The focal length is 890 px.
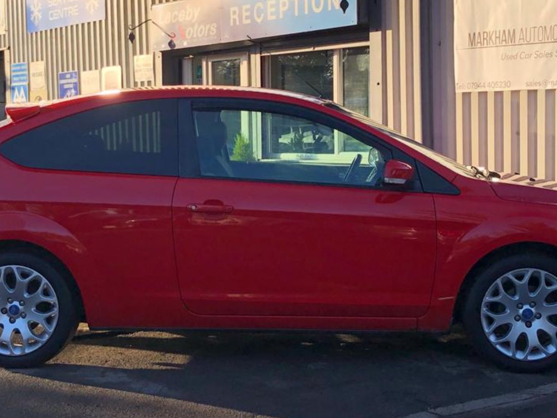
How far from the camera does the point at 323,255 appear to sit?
5.47 metres

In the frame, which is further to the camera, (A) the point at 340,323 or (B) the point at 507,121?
(B) the point at 507,121

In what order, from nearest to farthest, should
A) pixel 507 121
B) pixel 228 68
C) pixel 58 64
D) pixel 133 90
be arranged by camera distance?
pixel 133 90 < pixel 507 121 < pixel 228 68 < pixel 58 64

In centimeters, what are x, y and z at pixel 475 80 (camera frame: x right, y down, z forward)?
(202, -131, 909)

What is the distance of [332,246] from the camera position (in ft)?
17.9

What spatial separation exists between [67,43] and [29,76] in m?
1.49

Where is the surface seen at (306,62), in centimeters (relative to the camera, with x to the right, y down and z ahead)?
(35, -185, 1122)

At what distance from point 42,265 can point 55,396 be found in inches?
33.0

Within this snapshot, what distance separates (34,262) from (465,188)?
2716 millimetres

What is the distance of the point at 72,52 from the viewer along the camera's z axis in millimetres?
15010

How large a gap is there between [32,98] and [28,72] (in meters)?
0.50

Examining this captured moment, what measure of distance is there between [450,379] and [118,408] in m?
2.01

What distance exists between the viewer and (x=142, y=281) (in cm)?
557

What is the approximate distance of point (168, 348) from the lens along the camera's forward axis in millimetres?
6296

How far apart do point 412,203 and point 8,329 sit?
2.66 m

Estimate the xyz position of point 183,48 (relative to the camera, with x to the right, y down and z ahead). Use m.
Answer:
(-1.34, -2.28, 12.63)

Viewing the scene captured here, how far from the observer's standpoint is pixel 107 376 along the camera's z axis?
222 inches

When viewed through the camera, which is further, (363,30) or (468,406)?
(363,30)

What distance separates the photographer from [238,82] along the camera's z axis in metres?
12.3

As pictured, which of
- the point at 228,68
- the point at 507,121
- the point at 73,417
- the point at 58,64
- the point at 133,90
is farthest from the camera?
the point at 58,64

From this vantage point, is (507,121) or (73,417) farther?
(507,121)

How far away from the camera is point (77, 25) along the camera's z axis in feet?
48.6

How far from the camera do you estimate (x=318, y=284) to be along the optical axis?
217 inches
